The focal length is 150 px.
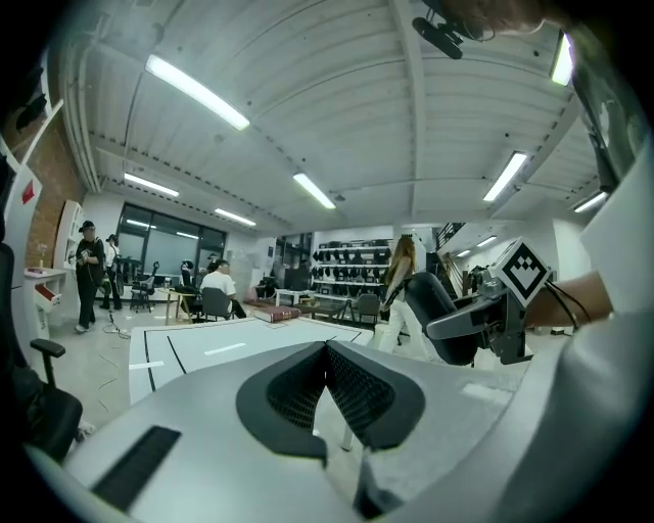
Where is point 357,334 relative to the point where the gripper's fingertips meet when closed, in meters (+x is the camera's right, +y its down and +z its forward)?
(0.133, 0.276, 0.548)

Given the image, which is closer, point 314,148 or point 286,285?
point 314,148

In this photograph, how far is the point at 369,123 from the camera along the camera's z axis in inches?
56.95

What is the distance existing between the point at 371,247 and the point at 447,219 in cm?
212.1

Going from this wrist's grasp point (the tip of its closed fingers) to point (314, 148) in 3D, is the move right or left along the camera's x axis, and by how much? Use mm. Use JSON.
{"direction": "left", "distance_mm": 183}

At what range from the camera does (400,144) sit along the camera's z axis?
5.554 ft

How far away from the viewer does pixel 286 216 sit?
175.49 inches

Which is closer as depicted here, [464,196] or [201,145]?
[201,145]

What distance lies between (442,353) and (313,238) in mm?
5134

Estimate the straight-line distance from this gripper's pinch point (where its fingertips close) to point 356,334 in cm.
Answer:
62.6

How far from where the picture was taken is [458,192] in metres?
2.393

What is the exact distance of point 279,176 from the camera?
2622mm

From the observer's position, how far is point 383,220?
3.888 metres

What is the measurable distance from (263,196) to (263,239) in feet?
7.205

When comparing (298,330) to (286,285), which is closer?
(298,330)

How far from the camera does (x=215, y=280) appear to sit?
2016mm

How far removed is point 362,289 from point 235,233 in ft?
14.269

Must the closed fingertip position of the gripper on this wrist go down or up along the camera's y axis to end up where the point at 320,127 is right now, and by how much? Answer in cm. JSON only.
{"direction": "up", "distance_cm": 176.7}

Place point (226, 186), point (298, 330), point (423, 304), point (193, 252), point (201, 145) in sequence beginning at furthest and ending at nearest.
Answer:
point (193, 252)
point (226, 186)
point (201, 145)
point (298, 330)
point (423, 304)

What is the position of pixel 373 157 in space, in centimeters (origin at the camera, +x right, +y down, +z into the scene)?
(72.0, -160.0, 203.0)

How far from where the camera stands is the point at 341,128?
157.2 centimetres

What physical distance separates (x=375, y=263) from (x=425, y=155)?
7.607ft

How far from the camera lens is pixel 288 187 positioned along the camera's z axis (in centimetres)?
300.3

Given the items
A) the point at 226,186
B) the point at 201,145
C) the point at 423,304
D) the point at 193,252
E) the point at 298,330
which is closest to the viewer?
the point at 423,304

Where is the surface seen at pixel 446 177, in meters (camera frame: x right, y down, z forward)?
(2.086, -1.491, 2.082)

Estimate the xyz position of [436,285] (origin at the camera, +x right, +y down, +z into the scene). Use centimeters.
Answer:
(15.6, 3.2, 18.9)

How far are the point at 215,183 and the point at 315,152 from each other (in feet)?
7.630
